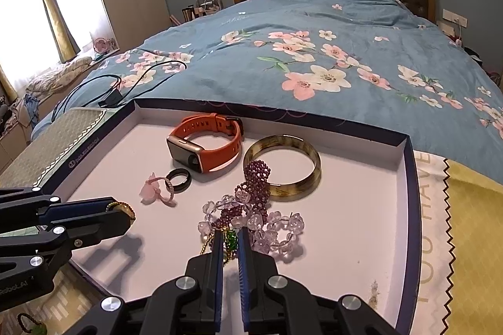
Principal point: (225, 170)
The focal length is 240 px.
Determine the vector, in m, from the camera's origin to the orange smartwatch, with components along x right, y down, z forward.

(-0.034, -0.021, 0.195)

